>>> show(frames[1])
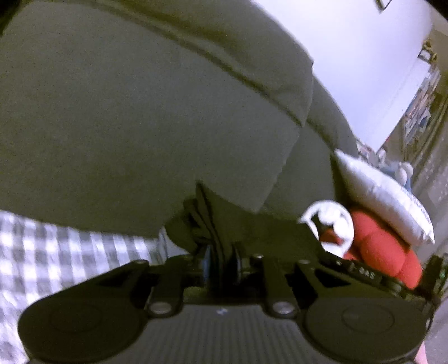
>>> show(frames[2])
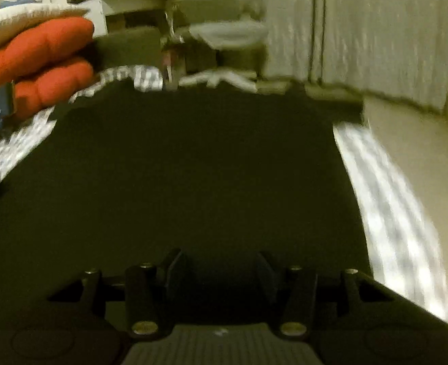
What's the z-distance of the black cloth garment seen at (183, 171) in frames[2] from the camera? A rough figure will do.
221 millimeters
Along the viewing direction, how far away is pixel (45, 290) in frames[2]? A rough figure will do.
129 millimeters
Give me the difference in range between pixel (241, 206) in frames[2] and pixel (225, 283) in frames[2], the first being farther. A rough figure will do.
47 millimeters
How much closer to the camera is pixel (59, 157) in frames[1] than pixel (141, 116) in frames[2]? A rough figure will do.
183 millimeters
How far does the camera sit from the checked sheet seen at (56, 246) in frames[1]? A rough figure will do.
183 millimeters
